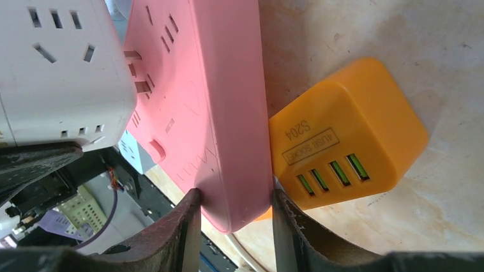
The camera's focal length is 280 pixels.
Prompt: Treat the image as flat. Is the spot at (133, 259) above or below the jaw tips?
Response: Below.

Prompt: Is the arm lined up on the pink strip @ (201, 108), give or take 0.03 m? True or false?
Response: False.

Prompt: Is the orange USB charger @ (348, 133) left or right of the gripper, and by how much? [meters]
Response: right by 0.041

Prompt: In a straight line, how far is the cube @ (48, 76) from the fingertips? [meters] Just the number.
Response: 0.097

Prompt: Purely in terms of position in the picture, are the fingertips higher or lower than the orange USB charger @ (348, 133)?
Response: Lower.

